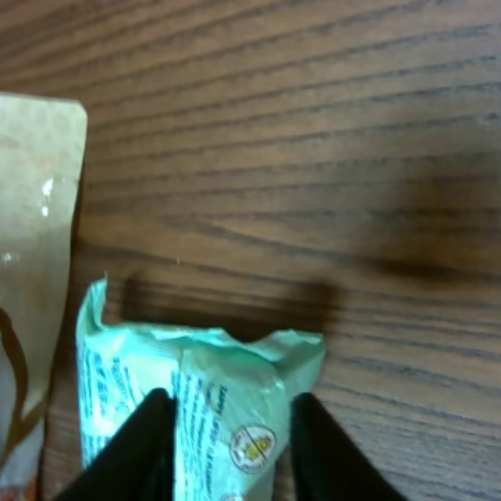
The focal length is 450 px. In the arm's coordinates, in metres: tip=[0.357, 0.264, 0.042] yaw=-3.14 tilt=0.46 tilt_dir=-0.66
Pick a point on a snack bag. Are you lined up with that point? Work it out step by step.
Snack bag: at (234, 382)
Spot straight below the gripper: (274, 374)
Error right in the picture ~ -0.009 m
Error up in the picture ~ -0.002 m
Picture right, in the arm's axes = (cos(yaw), sin(yaw)) = (cos(-3.14), sin(-3.14)) = (-1.000, -0.002)
Picture up, in the arm's axes = (-sin(yaw), cos(yaw)) = (0.002, -1.000)
Move = error right * picture right + error up * picture up = -0.009 * (-1.000, -0.002) + (-0.002) * (0.002, -1.000) = (0.009, 0.002) m
Target = tip + move = (0.357, 0.264) + (0.009, 0.002) = (0.366, 0.266) m
Length of the move = sqrt(0.009**2 + 0.002**2) = 0.009 m
Lined up (within 0.02 m)? 0.009 < 0.02, so yes
